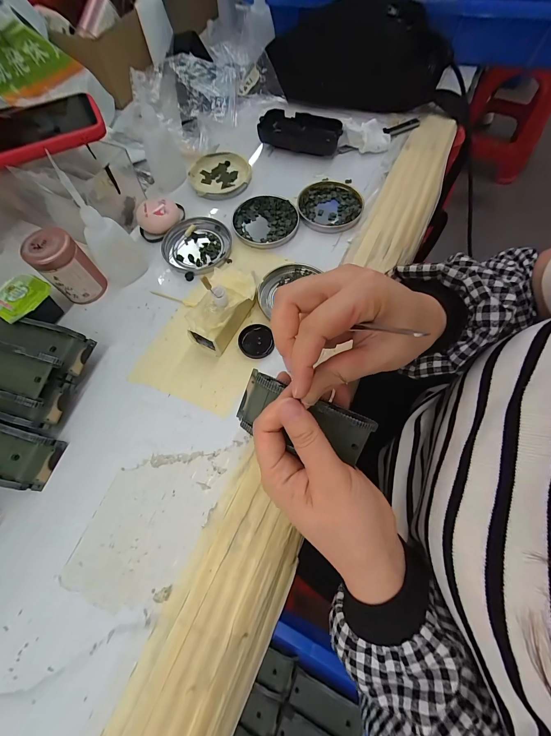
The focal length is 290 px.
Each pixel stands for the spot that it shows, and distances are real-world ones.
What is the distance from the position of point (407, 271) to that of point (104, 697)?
0.37 m

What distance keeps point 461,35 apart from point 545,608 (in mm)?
691

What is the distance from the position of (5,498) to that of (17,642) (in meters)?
0.10

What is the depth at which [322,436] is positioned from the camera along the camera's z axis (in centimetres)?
18.1

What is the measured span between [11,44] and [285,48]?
33.2 centimetres

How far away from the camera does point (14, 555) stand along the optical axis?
0.23 metres

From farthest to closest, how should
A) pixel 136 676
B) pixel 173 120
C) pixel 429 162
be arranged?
pixel 173 120 > pixel 429 162 > pixel 136 676

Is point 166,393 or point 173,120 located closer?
point 166,393

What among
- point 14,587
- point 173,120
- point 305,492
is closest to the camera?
point 305,492

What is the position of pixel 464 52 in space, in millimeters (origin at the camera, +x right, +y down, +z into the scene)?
(294, -489, 455)

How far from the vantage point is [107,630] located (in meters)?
0.21

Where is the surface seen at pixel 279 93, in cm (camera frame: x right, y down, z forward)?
(0.7, -41.8, 44.6)

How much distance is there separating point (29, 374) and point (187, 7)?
71.1 centimetres

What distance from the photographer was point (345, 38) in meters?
0.38

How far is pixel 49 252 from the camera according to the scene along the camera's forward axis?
268 millimetres

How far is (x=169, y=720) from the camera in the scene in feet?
0.62

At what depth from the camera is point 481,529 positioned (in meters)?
0.16

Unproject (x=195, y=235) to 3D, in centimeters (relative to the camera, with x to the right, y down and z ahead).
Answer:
(-9.7, -16.0, 35.4)

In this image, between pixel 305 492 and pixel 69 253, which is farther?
pixel 69 253

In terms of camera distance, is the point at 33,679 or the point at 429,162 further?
the point at 429,162

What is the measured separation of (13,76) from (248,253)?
0.34m

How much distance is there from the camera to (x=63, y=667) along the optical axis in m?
0.21

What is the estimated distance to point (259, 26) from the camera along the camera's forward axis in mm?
441
